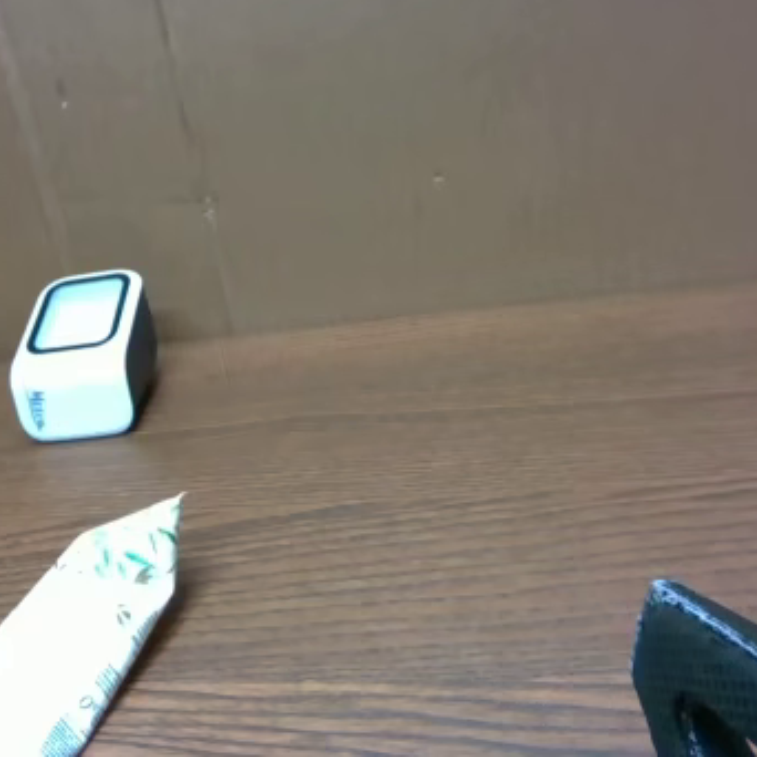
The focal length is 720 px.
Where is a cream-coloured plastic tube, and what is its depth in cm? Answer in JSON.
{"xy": [21, 704], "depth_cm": 27.9}
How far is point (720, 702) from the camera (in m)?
0.08
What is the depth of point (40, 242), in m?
0.65
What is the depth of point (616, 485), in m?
0.38
